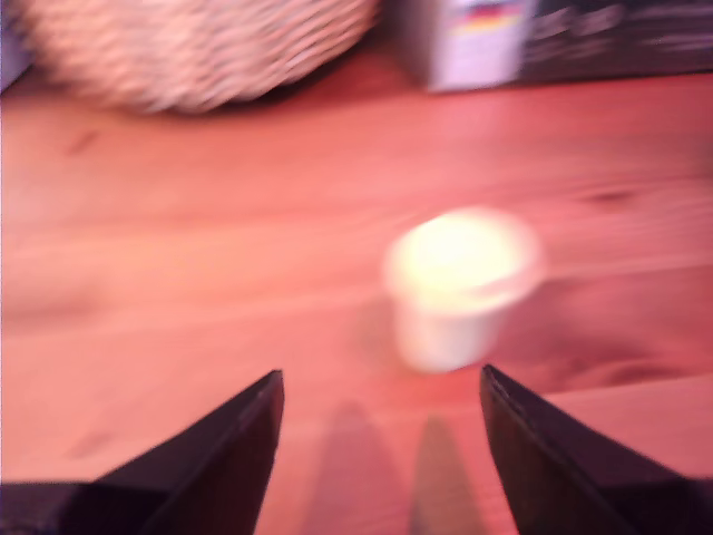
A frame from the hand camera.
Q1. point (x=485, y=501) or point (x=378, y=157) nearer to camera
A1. point (x=485, y=501)

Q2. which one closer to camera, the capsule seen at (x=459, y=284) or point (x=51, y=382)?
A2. the capsule seen at (x=459, y=284)

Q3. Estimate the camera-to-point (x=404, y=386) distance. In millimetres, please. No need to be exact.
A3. 160 mm

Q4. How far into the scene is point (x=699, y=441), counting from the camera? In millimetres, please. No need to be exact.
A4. 147 mm

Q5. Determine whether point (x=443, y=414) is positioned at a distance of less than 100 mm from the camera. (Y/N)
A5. N

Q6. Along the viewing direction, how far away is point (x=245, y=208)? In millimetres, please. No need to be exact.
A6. 221 mm

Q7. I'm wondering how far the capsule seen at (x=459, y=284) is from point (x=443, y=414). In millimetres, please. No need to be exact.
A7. 45 mm

